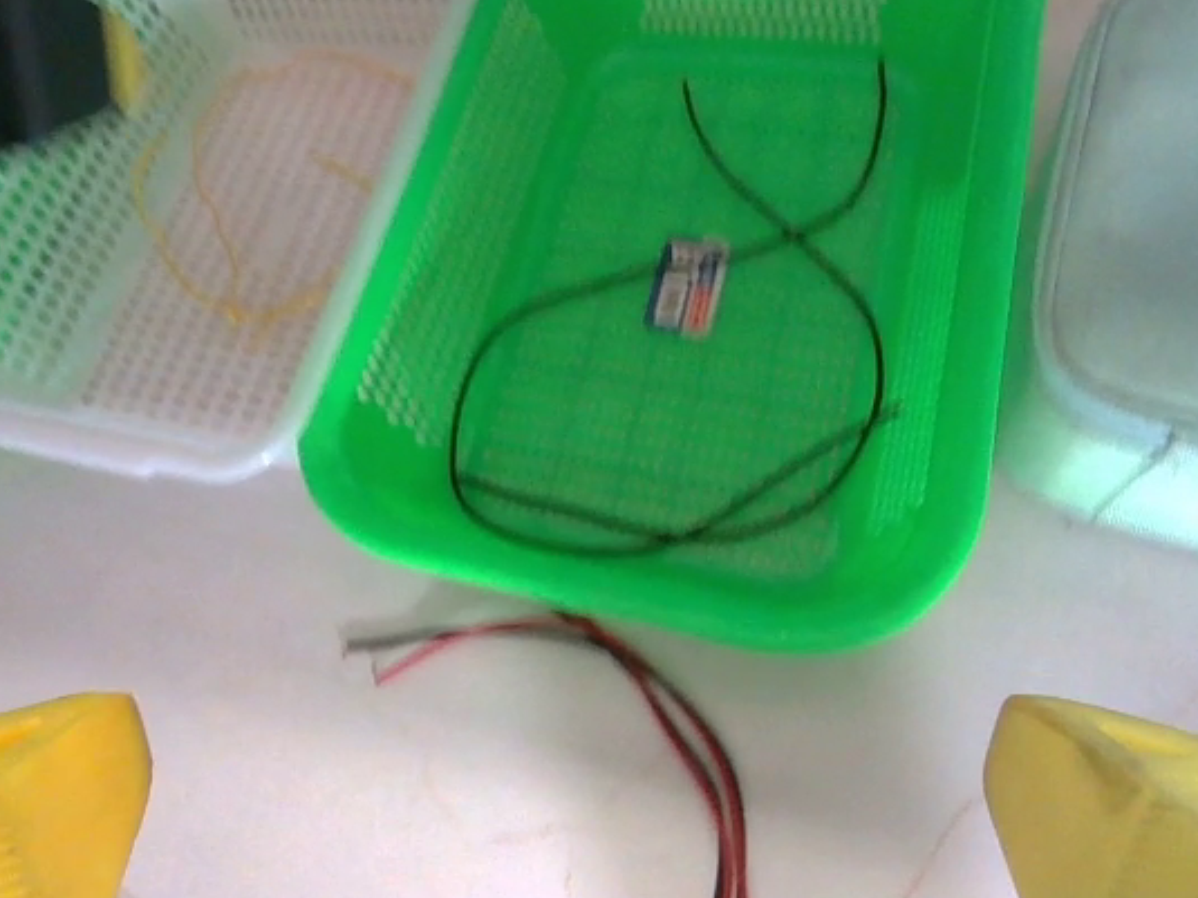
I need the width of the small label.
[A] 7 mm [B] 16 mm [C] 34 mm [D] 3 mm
C
